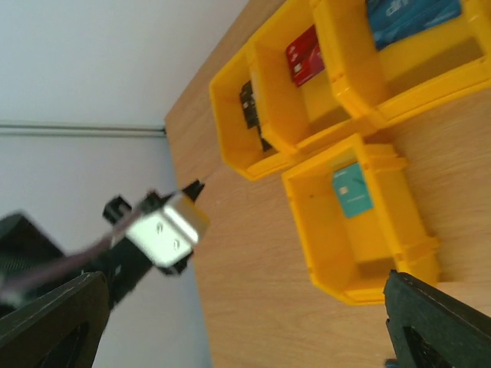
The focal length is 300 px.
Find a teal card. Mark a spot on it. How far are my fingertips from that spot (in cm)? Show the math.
Where the fingertips would meet: pixel (245, 288), depth ≈ 9.5 cm
Teal card: pixel (348, 180), depth ≈ 38.9 cm
Ahead = object depth − fingertip depth = 38.9 − 9.5 = 29.4 cm
Right of the fingertips ≈ 13.5 cm
Down from the fingertips ≈ -3.5 cm
Total distance = √(ahead² + right² + down²) = √(29.4² + 13.5² + (-3.5)²) = 32.5 cm
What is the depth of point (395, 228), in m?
0.28
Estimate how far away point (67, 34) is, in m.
0.51
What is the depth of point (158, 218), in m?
0.25
